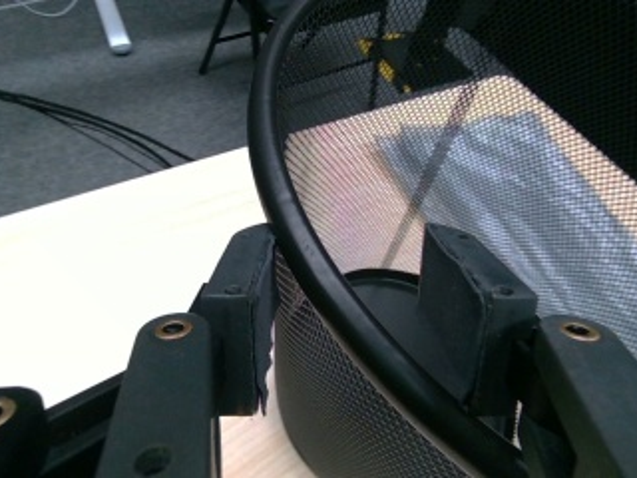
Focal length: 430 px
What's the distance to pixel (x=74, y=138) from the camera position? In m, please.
Roughly 1.267 m.

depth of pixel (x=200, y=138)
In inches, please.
Roughly 52.9 in.

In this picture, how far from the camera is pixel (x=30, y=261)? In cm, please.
Roughly 36.2 cm.

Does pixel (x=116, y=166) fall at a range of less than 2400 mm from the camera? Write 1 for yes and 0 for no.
1

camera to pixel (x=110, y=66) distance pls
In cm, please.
Roughly 146.5 cm.

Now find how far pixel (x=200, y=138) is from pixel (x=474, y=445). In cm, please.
Roughly 137.5 cm.

